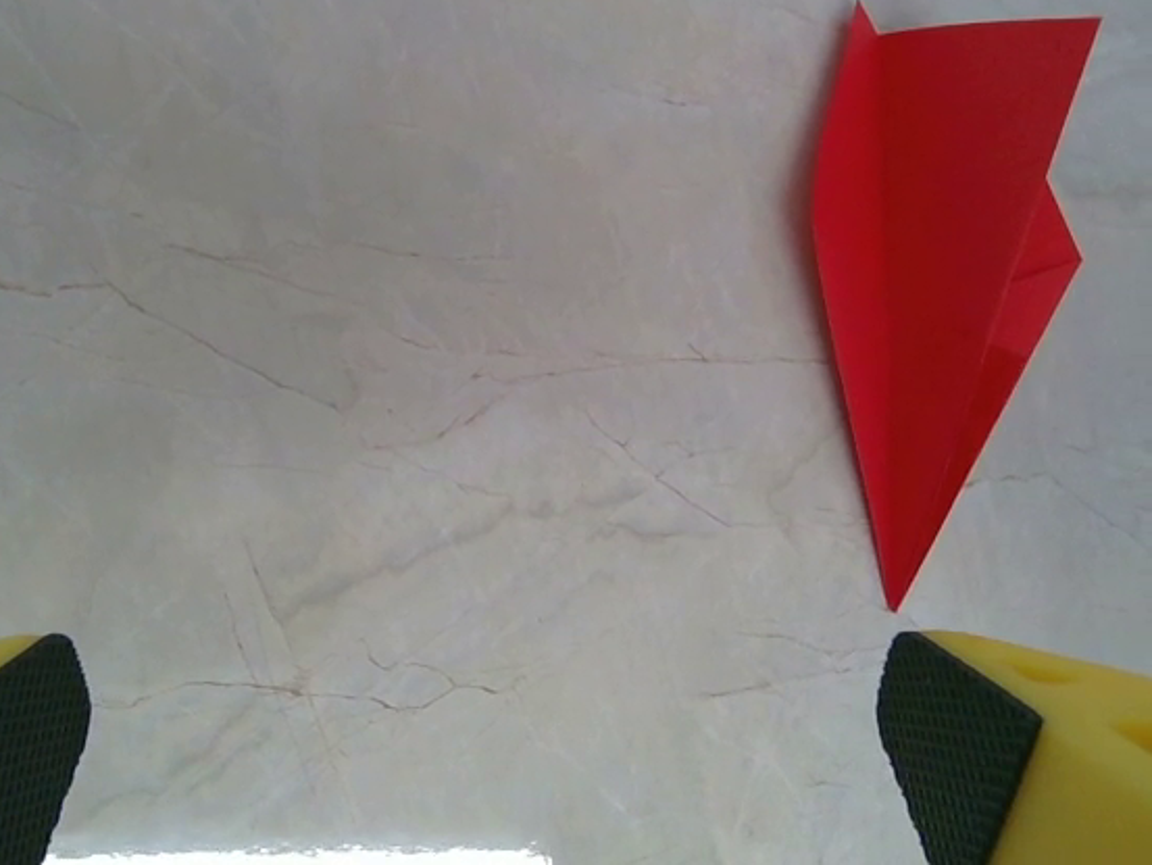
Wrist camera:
In this image, the depth of the red paper is roughly twenty-seven centimetres.
The overall length of the red paper works out to eighteen centimetres.
The span of the red paper from edge to edge is eight centimetres.
